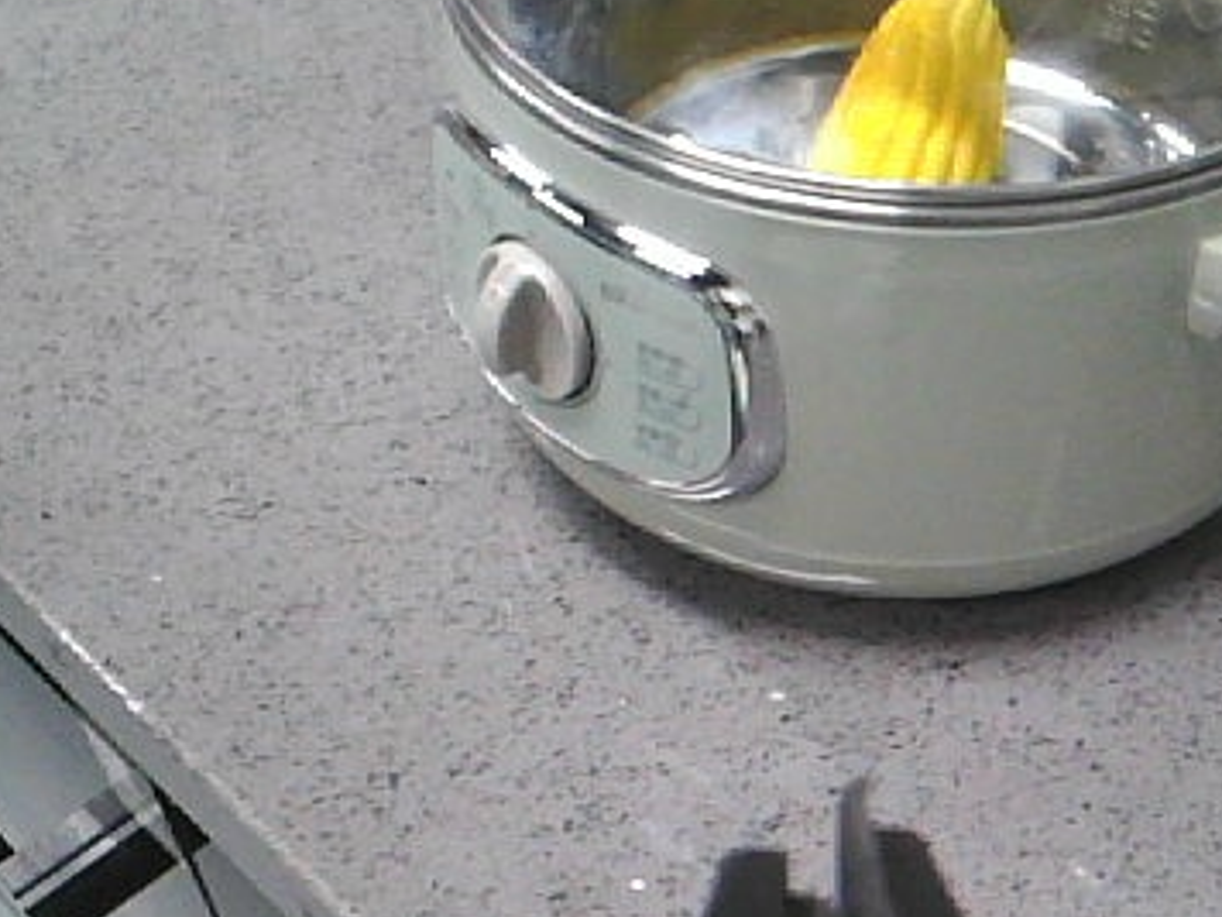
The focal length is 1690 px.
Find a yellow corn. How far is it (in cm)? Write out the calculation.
Position in the image: (918, 118)
Edges: (851, 70), (1002, 80)
Size in pixels = √((1002 - 851)² + (80 - 70)²) = 151 px
True size ≈ 4.2 cm
Distance = focal length × true size / size in pixels = 1690 × 4.2 / 151 = 47.0 cm
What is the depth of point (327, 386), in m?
0.50
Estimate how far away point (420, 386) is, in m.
0.50
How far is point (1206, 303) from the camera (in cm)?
36.3
